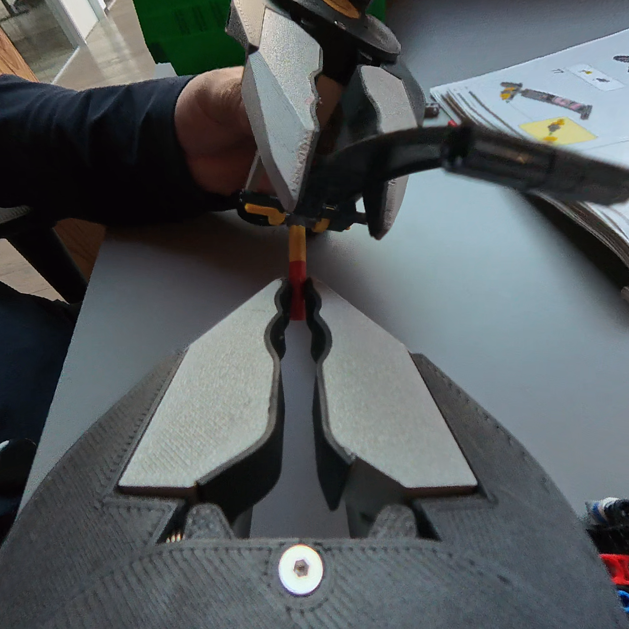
**Along the viewing direction, how far away is the red-and-yellow pin at column 296, row 259, in cm? A rough figure will do.**
Roughly 15 cm.

**How far away does the spot at pixel column 283, row 197 sit from the point where this was shot, in cm? A rough figure will do.**
11 cm, roughly.

**dist the spot at pixel column 283, row 197 to the red-and-yellow pin at column 296, row 259, in cm? A rough figure will do.**
About 3 cm, straight-line.

**distance from camera to the spot at pixel column 590, row 24, in cm? A rough figure will do.**
36 cm or so.

**closer to camera: the spot at pixel column 0, row 481 or the spot at pixel column 99, row 479?**
The spot at pixel column 99, row 479, it seems.

**What's the z-distance of the spot at pixel column 594, row 139 from the camera, in cm? A rough figure will do.**
Roughly 25 cm.

